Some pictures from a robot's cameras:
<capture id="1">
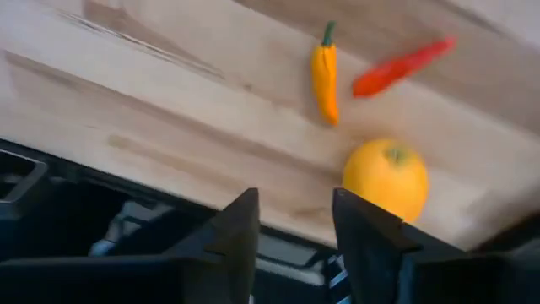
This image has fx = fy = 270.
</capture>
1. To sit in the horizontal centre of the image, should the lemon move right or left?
left
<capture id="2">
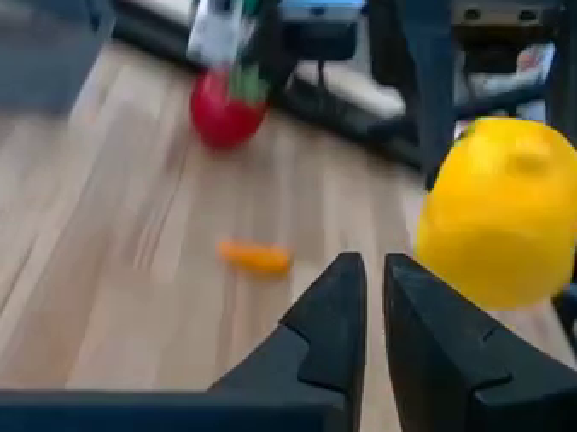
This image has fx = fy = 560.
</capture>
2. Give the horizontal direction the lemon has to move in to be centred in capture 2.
left
